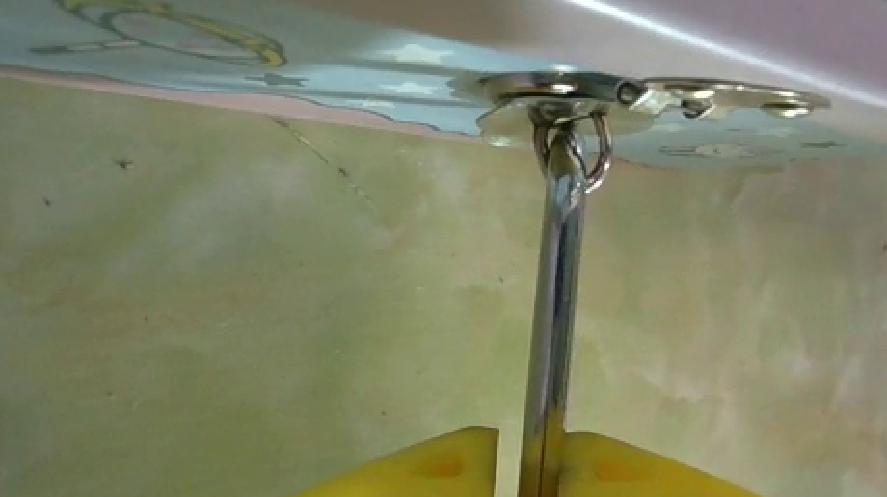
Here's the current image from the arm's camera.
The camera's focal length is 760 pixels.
> Is the gripper more to the left than the metal hasp at pixel x=643, y=97 is?
Yes.
